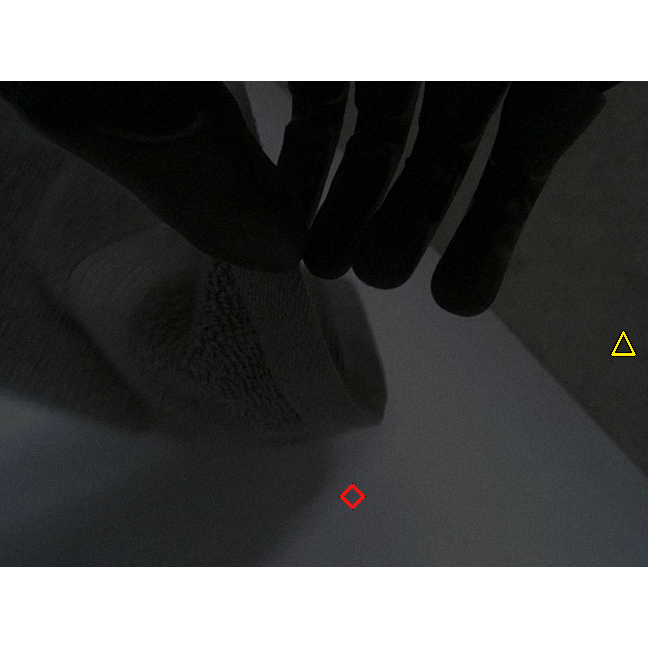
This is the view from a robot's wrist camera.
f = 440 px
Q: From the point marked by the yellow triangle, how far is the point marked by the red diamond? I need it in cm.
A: 50.7 centimetres
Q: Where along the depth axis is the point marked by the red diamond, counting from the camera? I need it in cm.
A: 23.6 centimetres
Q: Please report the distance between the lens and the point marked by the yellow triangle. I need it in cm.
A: 56.7 centimetres
